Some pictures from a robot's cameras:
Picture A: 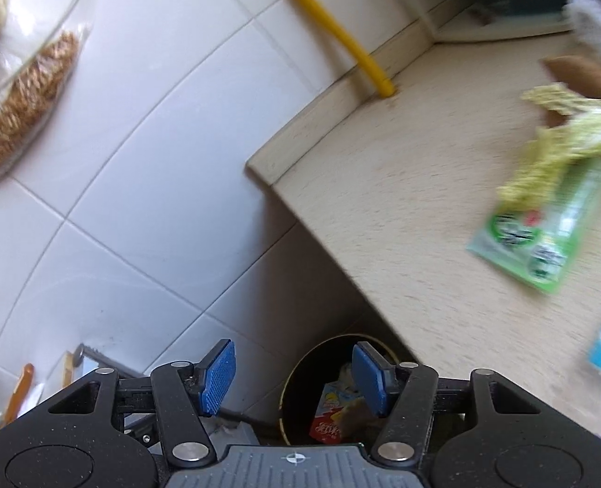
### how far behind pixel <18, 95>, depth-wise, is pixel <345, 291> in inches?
~13.3 inches

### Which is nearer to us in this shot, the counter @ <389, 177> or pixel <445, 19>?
the counter @ <389, 177>

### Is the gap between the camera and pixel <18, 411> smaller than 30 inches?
yes

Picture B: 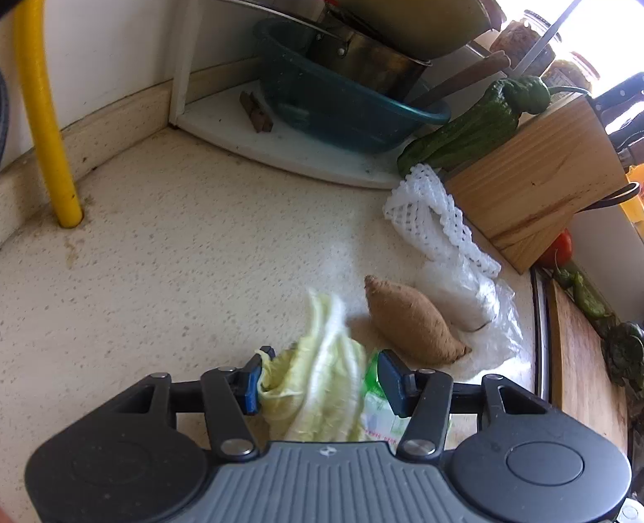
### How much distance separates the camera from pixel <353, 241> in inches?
~9.5 inches

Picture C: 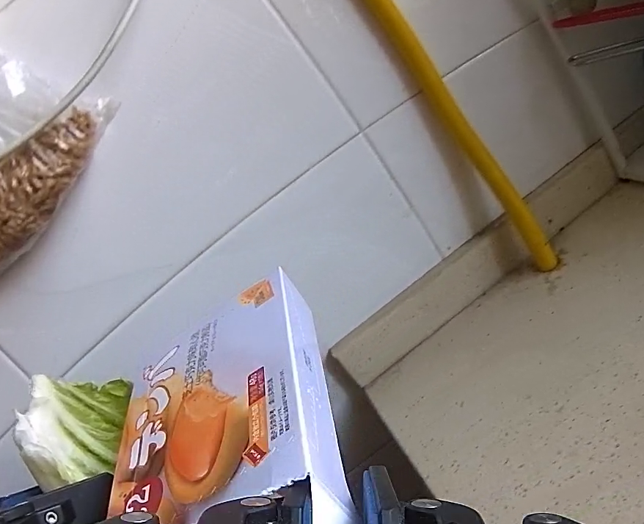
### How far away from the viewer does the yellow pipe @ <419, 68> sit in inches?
~15.7 inches

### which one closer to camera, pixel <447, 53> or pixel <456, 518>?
pixel <456, 518>

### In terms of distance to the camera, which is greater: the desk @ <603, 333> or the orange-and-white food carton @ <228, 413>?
the desk

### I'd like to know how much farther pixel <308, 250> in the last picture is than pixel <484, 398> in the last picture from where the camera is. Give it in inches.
~2.9 inches

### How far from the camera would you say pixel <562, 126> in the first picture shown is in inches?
~6.9 inches

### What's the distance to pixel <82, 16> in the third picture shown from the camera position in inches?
~13.3 inches

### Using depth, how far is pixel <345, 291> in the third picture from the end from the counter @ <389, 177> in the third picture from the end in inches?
~12.2 inches

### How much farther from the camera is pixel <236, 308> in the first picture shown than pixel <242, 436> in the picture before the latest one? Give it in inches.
18.4 inches

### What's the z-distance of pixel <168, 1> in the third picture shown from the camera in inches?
~14.0 inches

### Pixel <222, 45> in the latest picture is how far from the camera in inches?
~14.7 inches

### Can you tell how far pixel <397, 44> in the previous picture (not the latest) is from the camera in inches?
~8.7 inches

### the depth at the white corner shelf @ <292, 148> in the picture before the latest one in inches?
~10.2 inches

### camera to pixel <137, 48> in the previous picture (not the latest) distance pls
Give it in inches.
~6.1 inches

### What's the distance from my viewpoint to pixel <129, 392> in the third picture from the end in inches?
~3.0 inches

